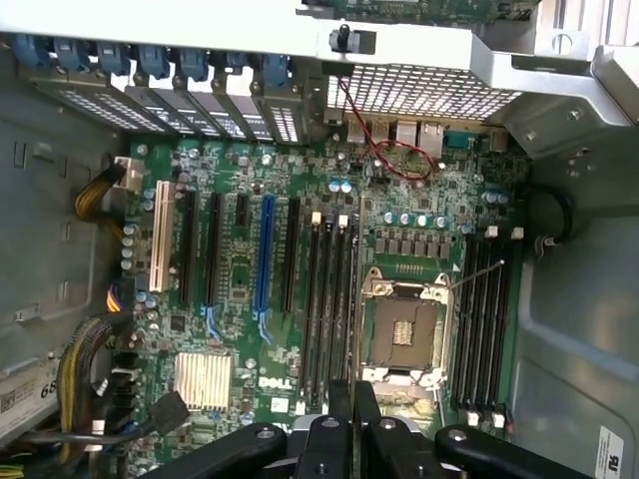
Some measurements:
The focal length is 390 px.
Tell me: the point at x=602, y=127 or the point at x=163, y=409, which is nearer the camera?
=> The point at x=602, y=127.
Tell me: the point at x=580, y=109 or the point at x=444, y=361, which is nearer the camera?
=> The point at x=580, y=109.
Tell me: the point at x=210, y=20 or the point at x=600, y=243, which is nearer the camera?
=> The point at x=210, y=20.
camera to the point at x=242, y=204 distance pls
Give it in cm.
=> 30.7 cm.
